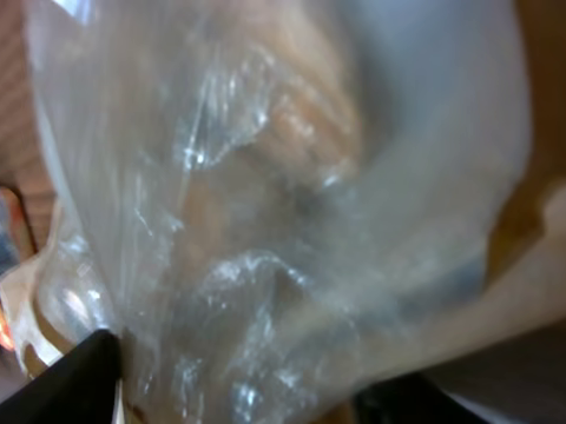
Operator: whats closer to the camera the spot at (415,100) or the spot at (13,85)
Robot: spot at (415,100)
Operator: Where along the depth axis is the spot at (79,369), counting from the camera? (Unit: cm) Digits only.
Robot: 6.8
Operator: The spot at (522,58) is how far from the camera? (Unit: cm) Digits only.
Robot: 6.5
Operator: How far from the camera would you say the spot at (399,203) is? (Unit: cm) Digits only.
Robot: 7.7
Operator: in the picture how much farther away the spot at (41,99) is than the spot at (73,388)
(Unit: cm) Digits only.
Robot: 6.5
